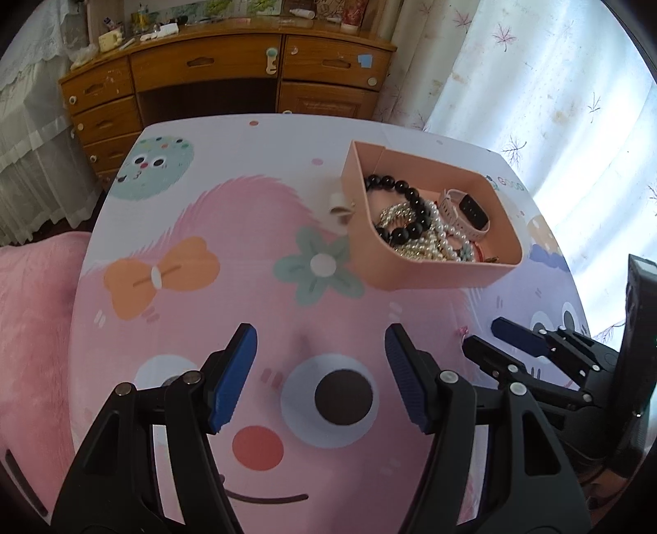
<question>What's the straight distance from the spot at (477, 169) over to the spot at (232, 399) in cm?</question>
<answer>43.5</answer>
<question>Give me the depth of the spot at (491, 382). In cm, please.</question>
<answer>17.0</answer>
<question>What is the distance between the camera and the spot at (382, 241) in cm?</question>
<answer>16.3</answer>
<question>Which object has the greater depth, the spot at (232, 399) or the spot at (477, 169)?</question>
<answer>spot at (477, 169)</answer>
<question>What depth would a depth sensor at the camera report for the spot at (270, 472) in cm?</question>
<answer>11.9</answer>
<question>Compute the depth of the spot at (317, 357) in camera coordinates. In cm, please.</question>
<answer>16.6</answer>
